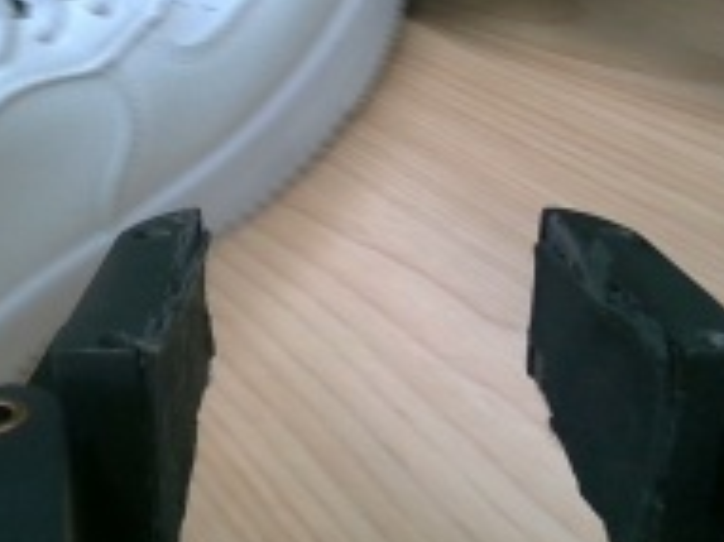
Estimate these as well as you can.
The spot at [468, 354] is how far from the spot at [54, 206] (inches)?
Roughly 4.3 in.
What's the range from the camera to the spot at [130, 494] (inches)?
Roughly 3.0 in.
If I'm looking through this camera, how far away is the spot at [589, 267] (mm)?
Roughly 90 mm.
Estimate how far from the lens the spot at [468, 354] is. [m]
Roughly 0.208 m.
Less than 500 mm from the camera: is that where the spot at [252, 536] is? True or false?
True.
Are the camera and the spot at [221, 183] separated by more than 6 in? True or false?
True.
